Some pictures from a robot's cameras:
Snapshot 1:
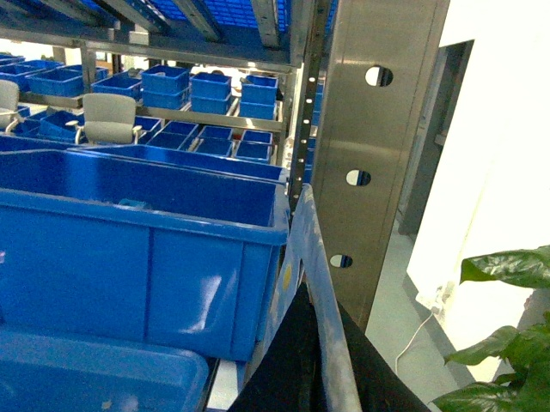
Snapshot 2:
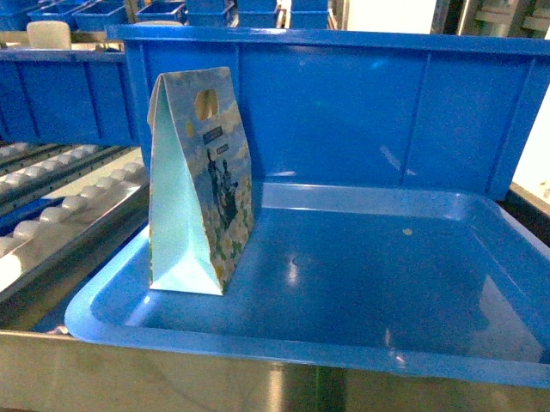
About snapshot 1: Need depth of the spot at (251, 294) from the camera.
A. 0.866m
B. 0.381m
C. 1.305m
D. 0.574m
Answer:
B
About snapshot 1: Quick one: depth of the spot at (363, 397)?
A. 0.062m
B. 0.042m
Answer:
A
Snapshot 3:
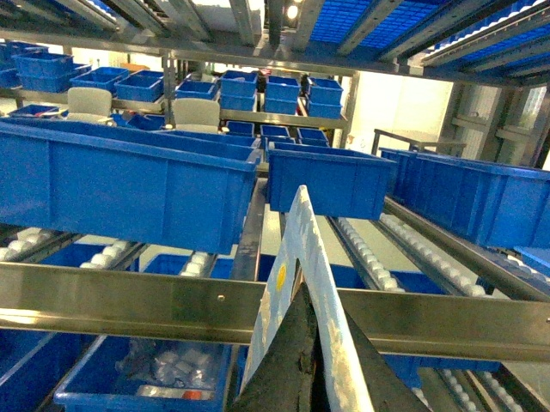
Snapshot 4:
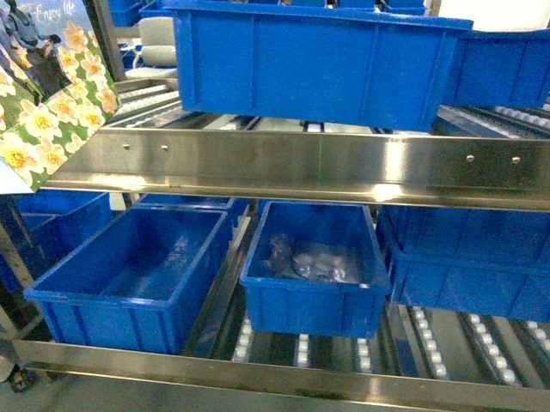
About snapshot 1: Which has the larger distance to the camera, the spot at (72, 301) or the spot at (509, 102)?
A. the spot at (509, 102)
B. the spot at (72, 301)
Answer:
A
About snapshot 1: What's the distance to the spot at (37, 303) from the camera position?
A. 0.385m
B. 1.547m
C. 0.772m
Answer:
A
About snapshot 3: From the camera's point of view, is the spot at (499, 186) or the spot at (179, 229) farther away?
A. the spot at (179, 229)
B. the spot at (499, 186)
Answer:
B
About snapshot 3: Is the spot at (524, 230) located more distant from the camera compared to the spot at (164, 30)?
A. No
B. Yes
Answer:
A
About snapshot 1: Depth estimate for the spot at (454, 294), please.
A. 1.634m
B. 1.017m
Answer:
A
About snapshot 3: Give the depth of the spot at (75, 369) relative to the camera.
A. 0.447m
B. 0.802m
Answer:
B
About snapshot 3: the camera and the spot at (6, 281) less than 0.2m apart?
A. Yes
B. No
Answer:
B
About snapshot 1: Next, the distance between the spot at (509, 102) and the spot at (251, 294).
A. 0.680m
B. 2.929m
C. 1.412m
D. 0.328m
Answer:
C
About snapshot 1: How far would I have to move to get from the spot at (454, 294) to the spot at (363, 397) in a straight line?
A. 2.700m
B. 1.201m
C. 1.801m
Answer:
C
